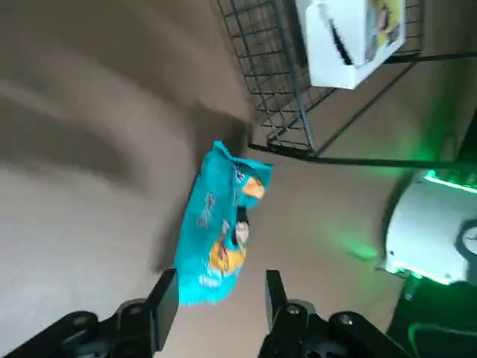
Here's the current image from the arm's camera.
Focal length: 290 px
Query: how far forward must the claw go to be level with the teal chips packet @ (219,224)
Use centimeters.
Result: Roughly 4.3 cm
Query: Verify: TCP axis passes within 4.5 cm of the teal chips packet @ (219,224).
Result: Yes
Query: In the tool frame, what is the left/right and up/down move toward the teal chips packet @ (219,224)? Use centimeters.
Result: Left by 0.5 cm, up by 2.0 cm
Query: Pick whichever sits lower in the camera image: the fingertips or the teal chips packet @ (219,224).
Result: The fingertips
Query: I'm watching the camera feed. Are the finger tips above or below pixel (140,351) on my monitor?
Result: Above
